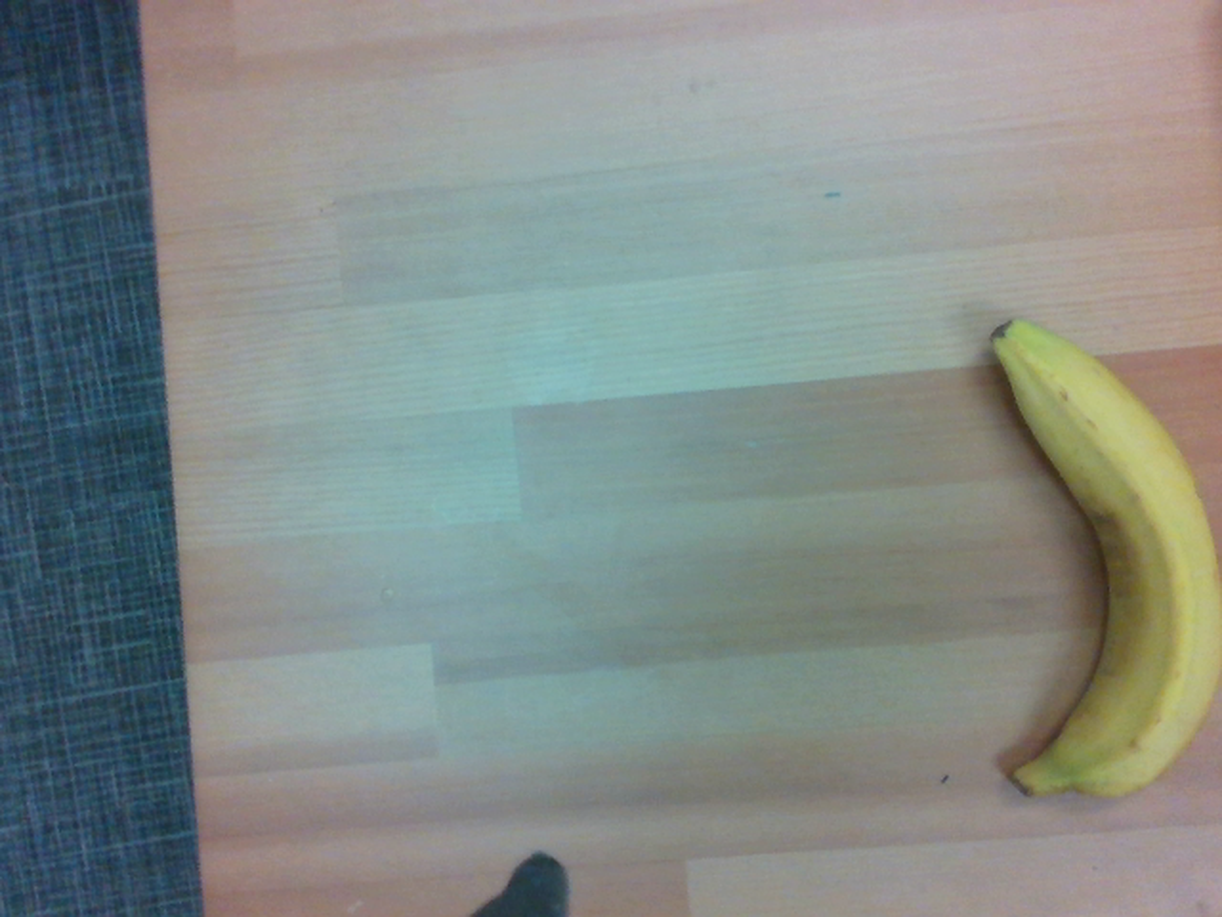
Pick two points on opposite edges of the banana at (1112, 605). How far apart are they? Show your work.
True size: about 14.4 cm
Opposite edges: (1103, 366), (1120, 793)
Size in pixels = sqrt((1120 - 1103)^2 + (793 - 366)^2) = 427 px
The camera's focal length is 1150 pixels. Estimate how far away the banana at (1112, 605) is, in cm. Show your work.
Distance from the camera = focal length * true size / size in pixels = 1150 * 14.4 / 427 = 38.8 cm
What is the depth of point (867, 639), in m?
0.421
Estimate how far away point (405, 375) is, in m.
0.433
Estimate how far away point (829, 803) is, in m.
0.419
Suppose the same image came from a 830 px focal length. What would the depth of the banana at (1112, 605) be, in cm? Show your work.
Distance from the camera = focal length * true size / size in pixels = 830 * 14.4 / 427 = 28.0 cm
